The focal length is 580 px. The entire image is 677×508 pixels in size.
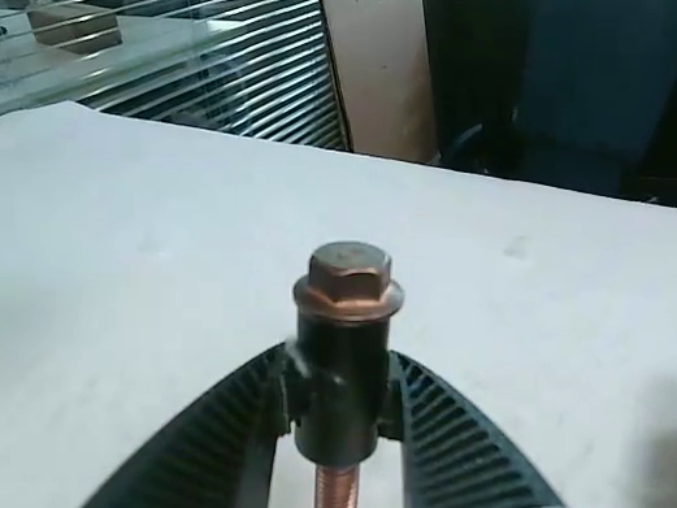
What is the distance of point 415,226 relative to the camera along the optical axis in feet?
1.321

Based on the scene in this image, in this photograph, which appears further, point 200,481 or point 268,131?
point 268,131

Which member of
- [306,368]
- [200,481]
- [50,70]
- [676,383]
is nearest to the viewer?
[200,481]

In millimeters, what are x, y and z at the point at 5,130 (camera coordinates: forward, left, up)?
(631, 347, 129)

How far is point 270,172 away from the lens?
49.8cm

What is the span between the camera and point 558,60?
427 mm

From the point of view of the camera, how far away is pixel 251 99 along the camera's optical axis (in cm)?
99.3

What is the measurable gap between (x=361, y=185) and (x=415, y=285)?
0.474 ft

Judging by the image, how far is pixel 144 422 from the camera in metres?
0.274

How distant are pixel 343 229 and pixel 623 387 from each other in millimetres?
208

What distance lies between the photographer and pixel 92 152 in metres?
0.562

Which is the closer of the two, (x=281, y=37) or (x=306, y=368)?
(x=306, y=368)

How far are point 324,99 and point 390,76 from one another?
186 millimetres

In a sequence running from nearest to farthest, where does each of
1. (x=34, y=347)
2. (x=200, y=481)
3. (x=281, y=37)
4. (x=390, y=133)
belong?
(x=200, y=481) → (x=34, y=347) → (x=281, y=37) → (x=390, y=133)

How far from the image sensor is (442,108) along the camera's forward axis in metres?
1.447

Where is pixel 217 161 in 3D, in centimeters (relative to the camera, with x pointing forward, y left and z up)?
(52.6, 10.7, 8.2)

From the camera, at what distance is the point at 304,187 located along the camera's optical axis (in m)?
0.469

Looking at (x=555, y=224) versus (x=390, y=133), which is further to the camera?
(x=390, y=133)

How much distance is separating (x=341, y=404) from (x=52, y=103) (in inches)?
29.71

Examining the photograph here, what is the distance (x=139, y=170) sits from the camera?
52.0 cm

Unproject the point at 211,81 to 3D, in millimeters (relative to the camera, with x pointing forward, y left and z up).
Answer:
(928, 197, 268)

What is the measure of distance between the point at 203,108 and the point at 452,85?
30.28 inches

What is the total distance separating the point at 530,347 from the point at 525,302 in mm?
38
